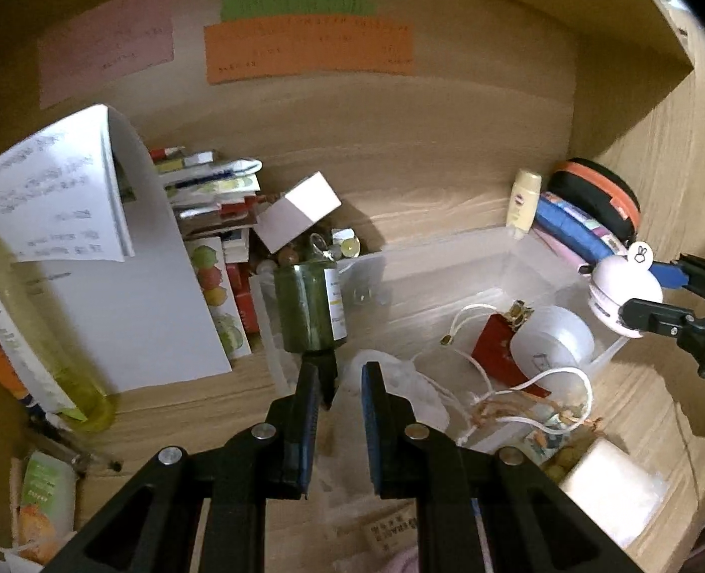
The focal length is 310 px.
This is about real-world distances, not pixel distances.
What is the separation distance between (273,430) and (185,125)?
0.887ft

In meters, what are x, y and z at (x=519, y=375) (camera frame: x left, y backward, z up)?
(-0.127, -0.202, -0.066)

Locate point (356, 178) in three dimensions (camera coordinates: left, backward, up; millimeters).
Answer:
(-5, -319, 117)

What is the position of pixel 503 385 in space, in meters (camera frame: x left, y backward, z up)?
(-0.118, -0.211, -0.076)

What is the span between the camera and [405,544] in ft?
0.406

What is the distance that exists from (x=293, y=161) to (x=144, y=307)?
0.638 ft

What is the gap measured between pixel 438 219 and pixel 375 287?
0.191 metres

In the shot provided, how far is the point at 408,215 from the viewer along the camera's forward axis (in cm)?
37.0

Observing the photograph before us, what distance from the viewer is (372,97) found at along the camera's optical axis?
0.272 meters

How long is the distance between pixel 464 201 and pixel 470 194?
0.014 metres

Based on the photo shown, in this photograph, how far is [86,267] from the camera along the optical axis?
0.144 m

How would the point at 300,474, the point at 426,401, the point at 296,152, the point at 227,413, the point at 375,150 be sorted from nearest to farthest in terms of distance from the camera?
the point at 300,474, the point at 426,401, the point at 227,413, the point at 296,152, the point at 375,150

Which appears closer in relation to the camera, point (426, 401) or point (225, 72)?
point (426, 401)

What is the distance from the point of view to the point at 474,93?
0.983ft

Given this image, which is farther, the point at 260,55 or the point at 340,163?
the point at 340,163

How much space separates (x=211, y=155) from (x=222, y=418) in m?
0.202

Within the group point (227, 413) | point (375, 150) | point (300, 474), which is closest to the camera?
point (300, 474)

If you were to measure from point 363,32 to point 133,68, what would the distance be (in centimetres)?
21.7

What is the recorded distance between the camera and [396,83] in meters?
0.270

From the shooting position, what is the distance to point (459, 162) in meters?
0.351

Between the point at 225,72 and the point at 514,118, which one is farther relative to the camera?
the point at 514,118

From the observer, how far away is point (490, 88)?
0.300 metres

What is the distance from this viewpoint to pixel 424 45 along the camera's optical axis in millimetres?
250
